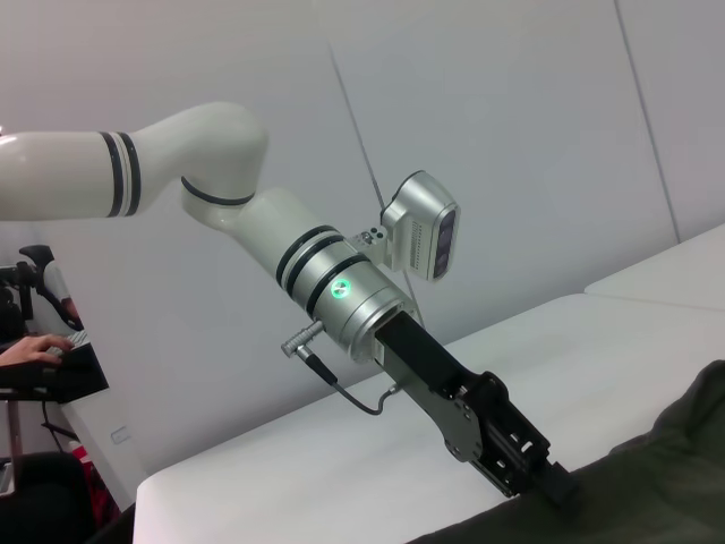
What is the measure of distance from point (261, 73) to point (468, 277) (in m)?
0.38

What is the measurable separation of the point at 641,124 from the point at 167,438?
2.507 ft

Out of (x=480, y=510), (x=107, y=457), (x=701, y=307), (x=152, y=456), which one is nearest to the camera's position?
(x=480, y=510)

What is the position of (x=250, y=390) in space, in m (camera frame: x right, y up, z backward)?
(-0.150, -0.147, -0.874)

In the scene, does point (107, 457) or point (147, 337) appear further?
point (107, 457)

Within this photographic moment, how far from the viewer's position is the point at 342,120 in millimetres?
892

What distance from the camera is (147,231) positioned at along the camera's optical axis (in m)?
0.83

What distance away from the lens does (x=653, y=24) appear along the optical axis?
961 mm

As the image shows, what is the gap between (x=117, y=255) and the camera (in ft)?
2.69

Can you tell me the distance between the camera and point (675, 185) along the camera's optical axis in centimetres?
99.6

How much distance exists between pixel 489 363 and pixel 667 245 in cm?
41.1

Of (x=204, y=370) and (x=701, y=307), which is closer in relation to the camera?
(x=701, y=307)

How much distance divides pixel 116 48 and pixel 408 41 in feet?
1.18

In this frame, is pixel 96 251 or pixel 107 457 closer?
pixel 96 251

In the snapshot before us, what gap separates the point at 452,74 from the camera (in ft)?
3.00

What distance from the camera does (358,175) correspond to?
905mm

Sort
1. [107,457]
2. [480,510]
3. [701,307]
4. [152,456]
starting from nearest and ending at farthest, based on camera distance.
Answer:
[480,510], [701,307], [152,456], [107,457]

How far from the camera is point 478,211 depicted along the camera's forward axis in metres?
0.94

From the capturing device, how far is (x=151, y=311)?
2.736ft

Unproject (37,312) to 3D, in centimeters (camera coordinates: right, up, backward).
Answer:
(-107.1, -12.2, -224.3)

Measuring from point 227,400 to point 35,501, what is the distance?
0.78m

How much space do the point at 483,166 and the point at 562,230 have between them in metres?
0.15

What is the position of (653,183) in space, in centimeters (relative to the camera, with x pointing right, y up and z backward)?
(40.5, 13.1, -98.9)
